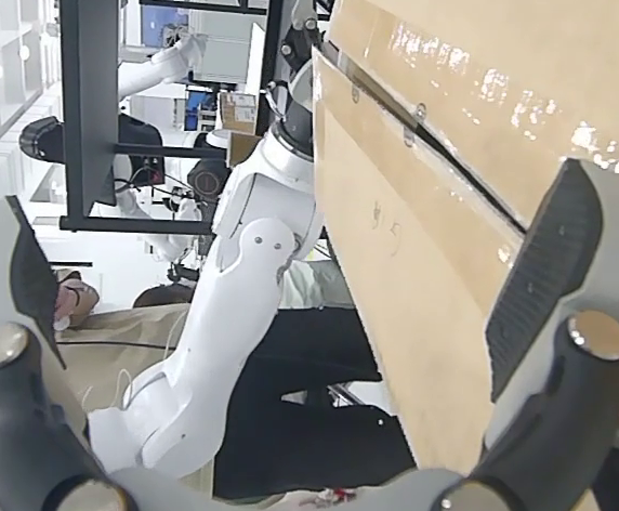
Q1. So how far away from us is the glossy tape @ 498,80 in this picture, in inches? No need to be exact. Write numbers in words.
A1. Six inches.

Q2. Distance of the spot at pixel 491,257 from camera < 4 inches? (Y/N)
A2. N.

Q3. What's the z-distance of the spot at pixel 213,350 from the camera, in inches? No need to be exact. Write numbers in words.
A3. Twenty-one inches.

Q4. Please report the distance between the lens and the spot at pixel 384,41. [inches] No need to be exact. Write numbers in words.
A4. Nine inches.

